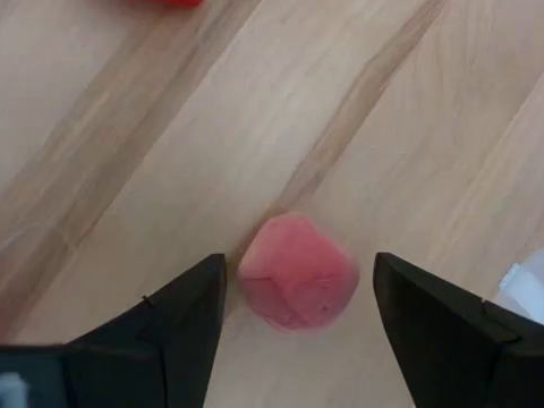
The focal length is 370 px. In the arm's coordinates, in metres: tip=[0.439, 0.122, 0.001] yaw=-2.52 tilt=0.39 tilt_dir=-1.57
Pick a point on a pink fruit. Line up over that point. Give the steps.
Pink fruit: at (298, 273)
Where the gripper would land: (298, 267)
Error right in the picture ≈ 0.000 m
Error up in the picture ≈ -0.001 m
Picture right, in the arm's axes = (cos(yaw), sin(yaw)) = (cos(-2.52), sin(-2.52)) = (-0.813, -0.582)
Picture up, in the arm's axes = (-sin(yaw), cos(yaw)) = (0.582, -0.813)
Move = error right × picture right + error up × picture up = 0.000 × (-0.813, -0.582) + (-0.001) × (0.582, -0.813) = (-0.001, 0.001) m
Goal = tip + move = (0.439, 0.122) + (-0.001, 0.001) = (0.438, 0.123) m
Distance to move = √((-0.001)² + 0.001²) = 0.001 m
Lined up before the move (within 0.02 m)? 0.001 < 0.02, so yes
